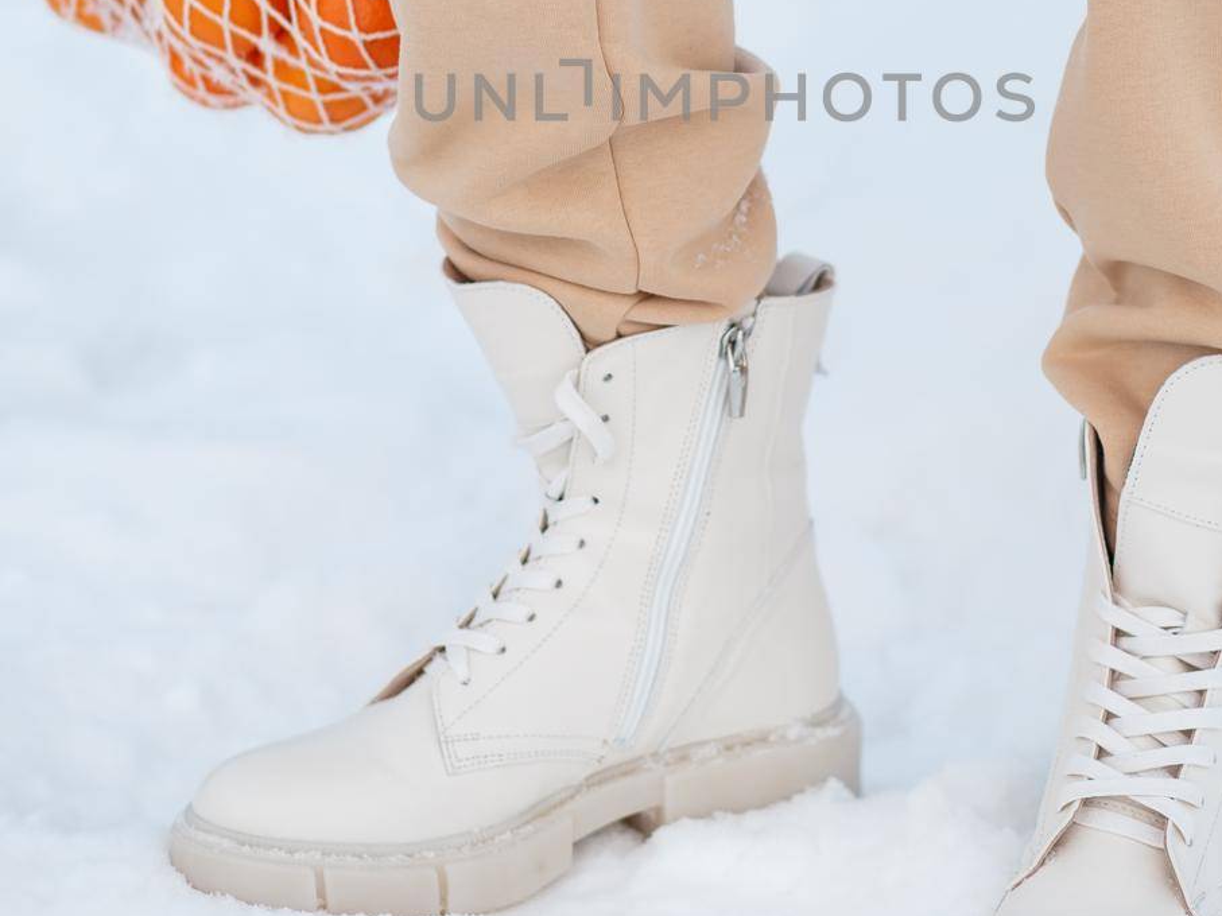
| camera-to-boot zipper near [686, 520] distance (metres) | 1.080 |
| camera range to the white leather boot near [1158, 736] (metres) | 0.992 |
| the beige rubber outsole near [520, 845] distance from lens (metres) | 1.041 |
